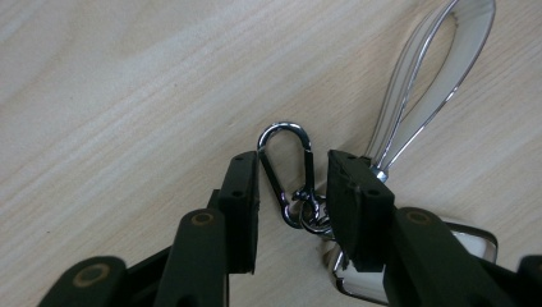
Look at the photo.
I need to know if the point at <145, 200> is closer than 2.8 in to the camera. nope
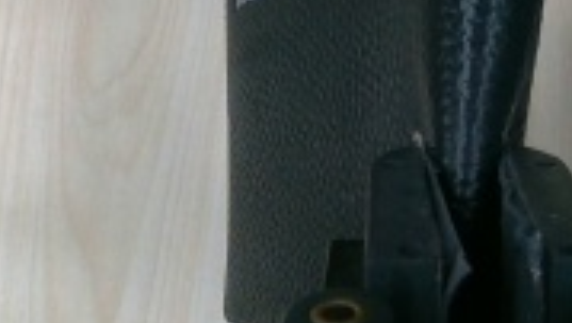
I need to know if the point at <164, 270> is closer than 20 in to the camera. yep
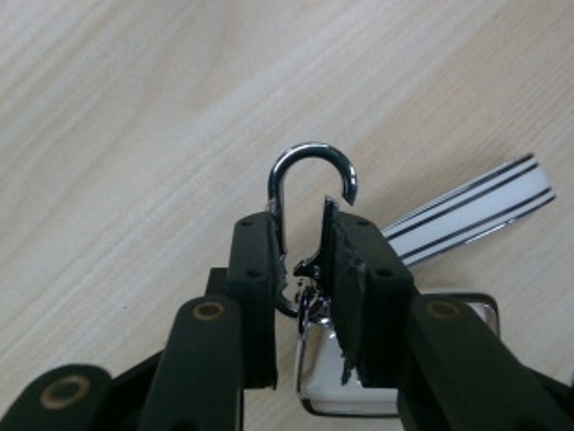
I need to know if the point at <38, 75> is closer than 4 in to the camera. nope
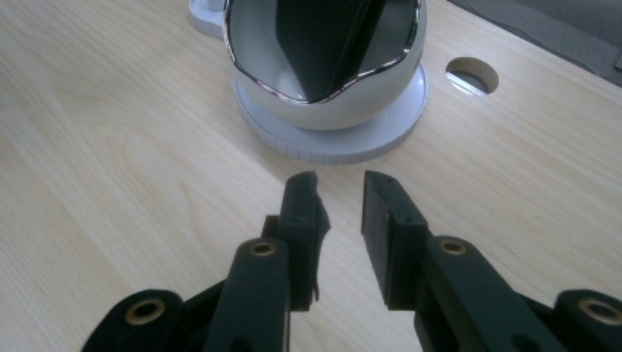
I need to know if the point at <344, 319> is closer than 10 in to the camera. yep
